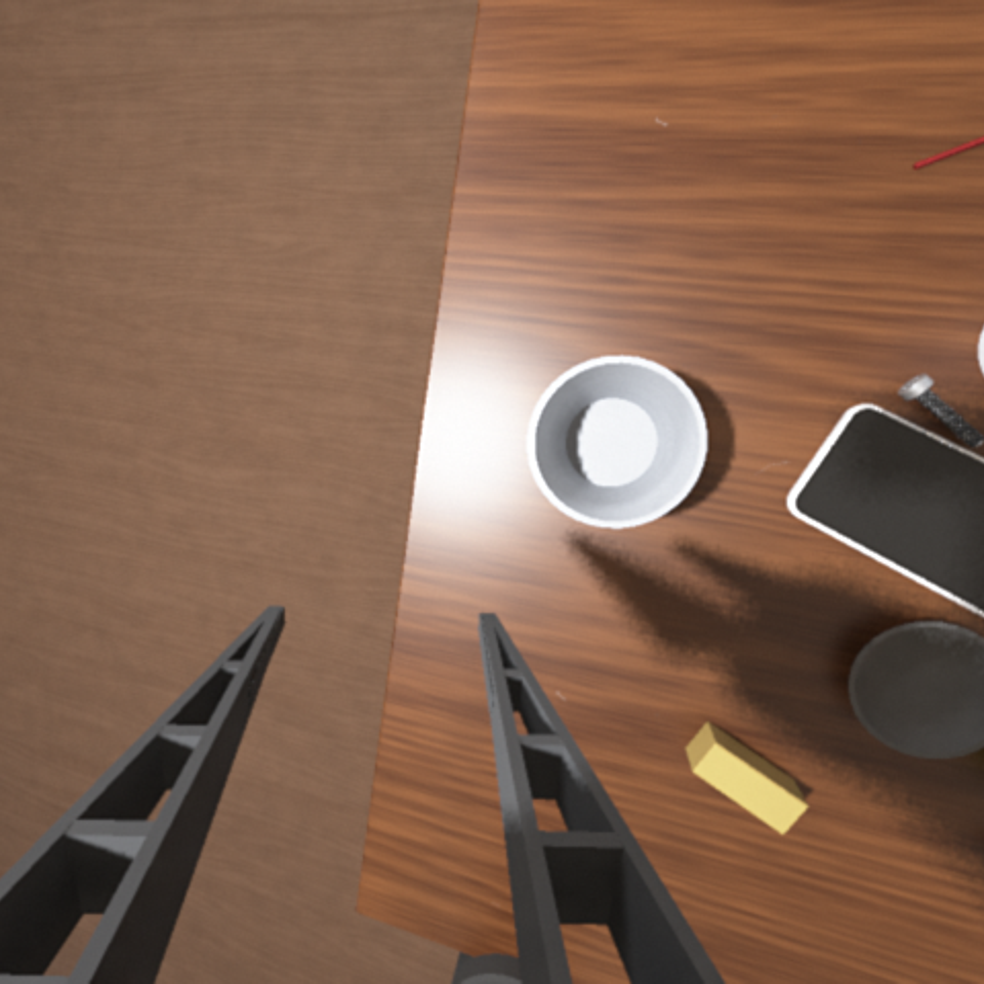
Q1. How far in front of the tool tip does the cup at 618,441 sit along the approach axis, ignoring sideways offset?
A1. Looks like 212 mm.

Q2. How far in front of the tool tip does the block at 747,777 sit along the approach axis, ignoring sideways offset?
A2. Looks like 114 mm.

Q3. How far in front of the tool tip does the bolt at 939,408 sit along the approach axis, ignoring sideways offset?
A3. Looks like 167 mm.

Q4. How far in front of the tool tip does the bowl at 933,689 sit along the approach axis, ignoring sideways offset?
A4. Looks like 127 mm.

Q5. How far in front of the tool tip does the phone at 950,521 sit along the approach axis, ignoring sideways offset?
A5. Looks like 150 mm.

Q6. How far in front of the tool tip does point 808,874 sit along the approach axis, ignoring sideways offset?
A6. Looks like 110 mm.

